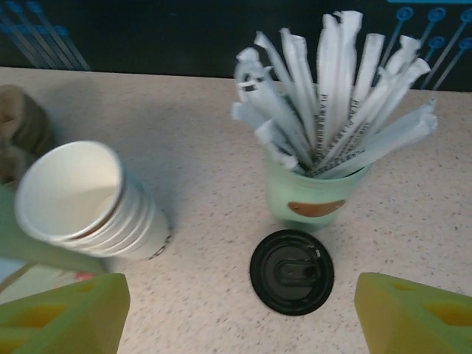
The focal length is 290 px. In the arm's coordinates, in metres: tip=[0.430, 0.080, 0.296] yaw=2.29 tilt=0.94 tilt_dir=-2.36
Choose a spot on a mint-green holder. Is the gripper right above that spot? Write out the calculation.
Mint-green holder: pixel (305, 203)
Going straight down, the gripper lands at: (261, 317)
Error right in the image: about 0.051 m
Error up in the image: about 0.101 m
Image right, in the arm's axes = (cos(yaw), sin(yaw)) = (cos(2.29), sin(2.29)) = (-0.659, 0.752)
Image up, in the arm's axes = (-sin(yaw), cos(yaw)) = (-0.752, -0.659)
Move = error right * image right + error up * image up = 0.051 * (-0.659, 0.752) + 0.101 * (-0.752, -0.659) = (-0.110, -0.028) m
Target = tip + move = (0.430, 0.080) + (-0.110, -0.028) = (0.320, 0.052) m
Distance to move = sqrt((-0.110)^2 + (-0.028)^2) = 0.114 m
Lined up (within 0.02 m)? 0.114 >= 0.02, so no
